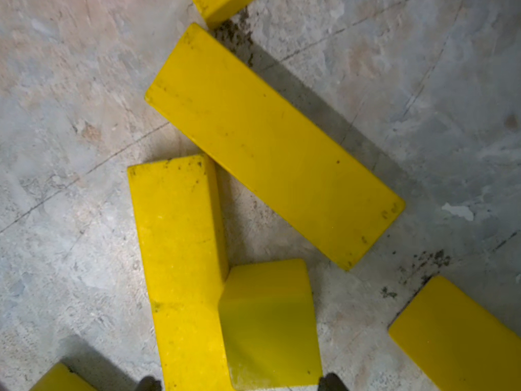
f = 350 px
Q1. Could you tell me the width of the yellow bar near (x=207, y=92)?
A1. Around 2.8 cm.

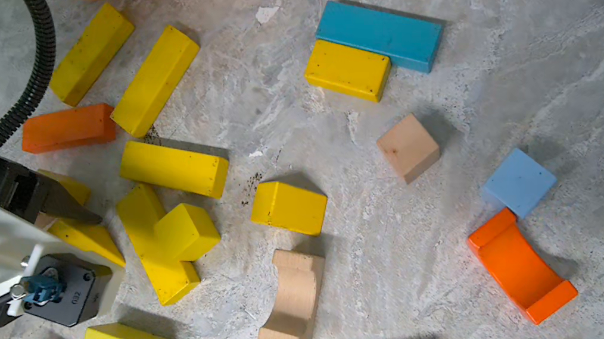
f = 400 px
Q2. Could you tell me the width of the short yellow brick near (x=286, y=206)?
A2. Around 2.9 cm.

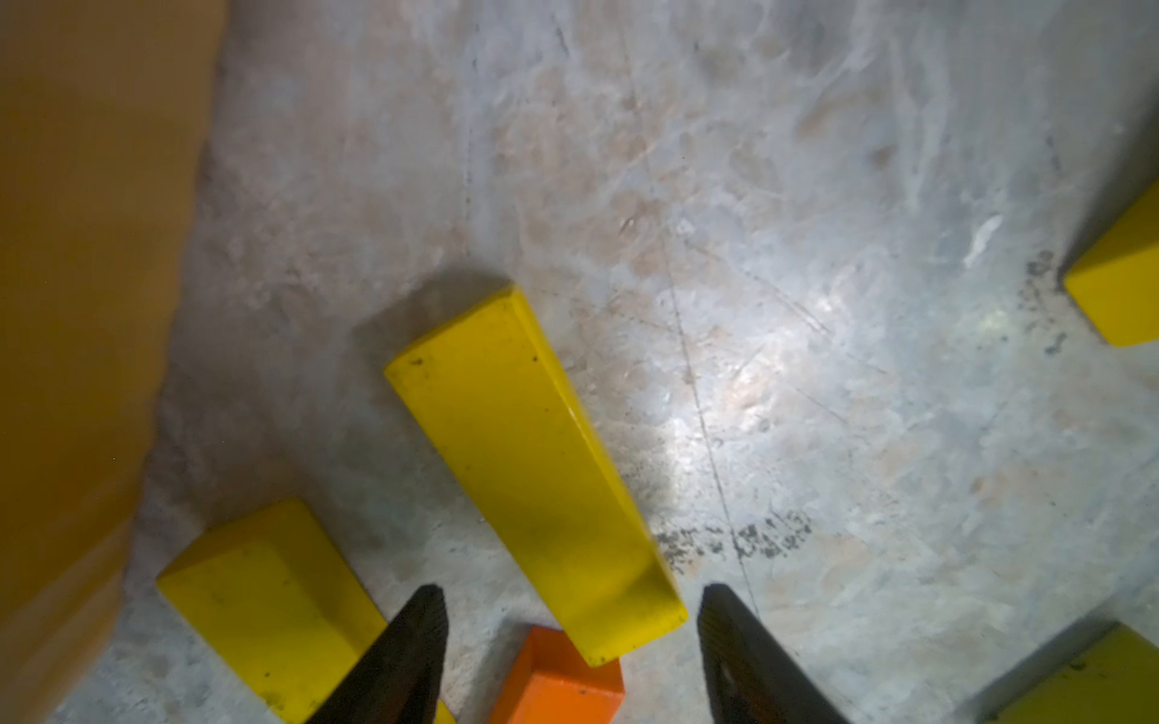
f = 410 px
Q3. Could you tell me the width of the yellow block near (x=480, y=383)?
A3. Around 3.0 cm.

